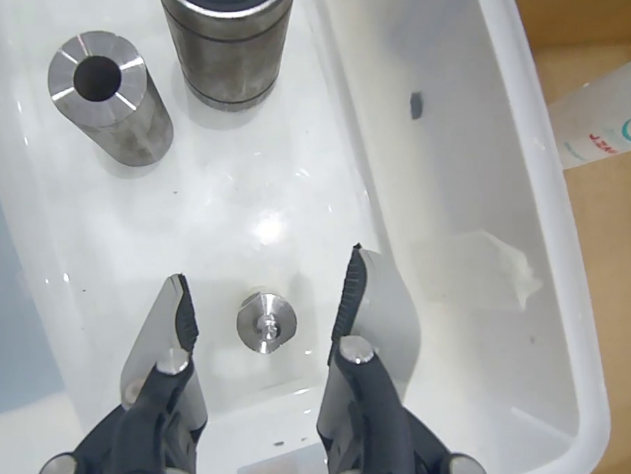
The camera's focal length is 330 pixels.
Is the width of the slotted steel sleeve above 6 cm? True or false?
false

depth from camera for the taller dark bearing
That's 10.9 cm.

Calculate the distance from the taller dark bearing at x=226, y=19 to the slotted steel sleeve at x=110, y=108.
~5.5 cm

